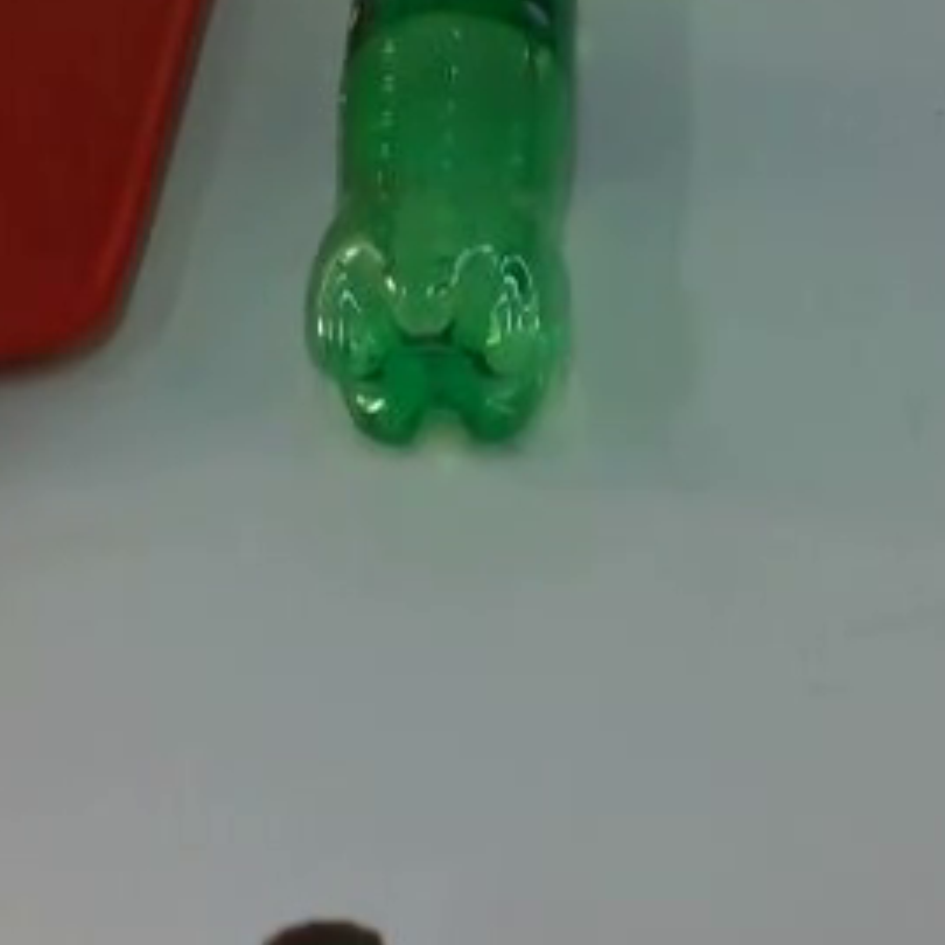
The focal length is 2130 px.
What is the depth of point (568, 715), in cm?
45.9
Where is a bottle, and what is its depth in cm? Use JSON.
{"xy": [435, 299], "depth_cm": 48.0}
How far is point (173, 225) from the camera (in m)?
0.566
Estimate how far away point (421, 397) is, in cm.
49.4
